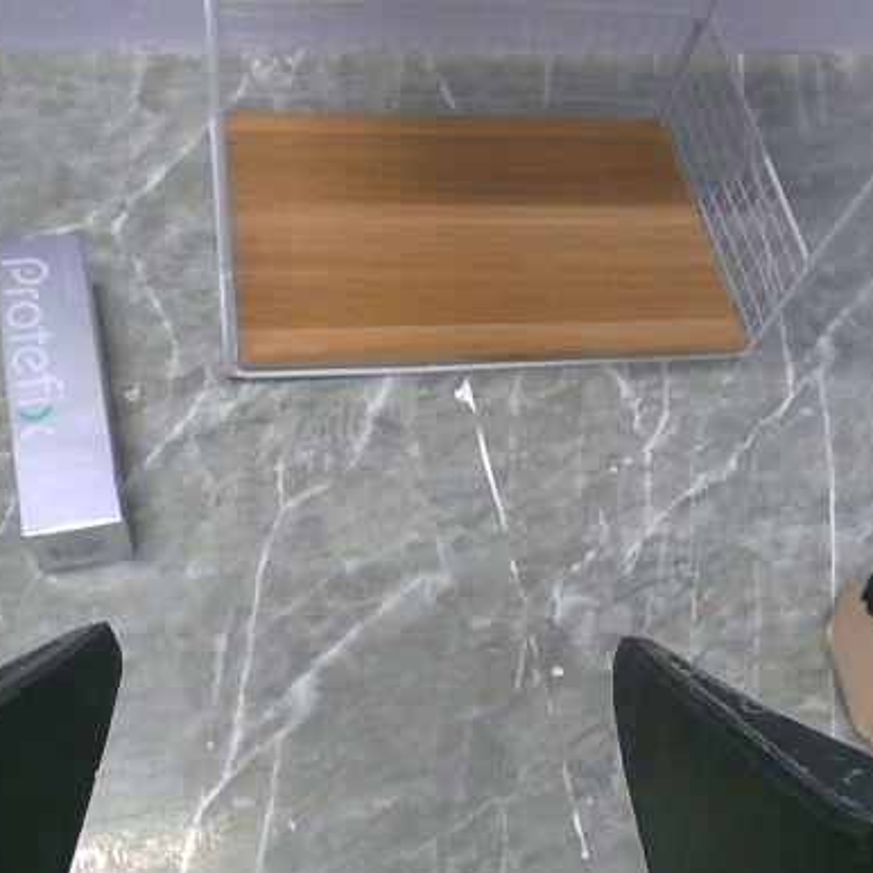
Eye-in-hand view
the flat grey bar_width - 4.3 cm
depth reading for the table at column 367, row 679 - 40.9 cm
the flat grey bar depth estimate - 40.7 cm
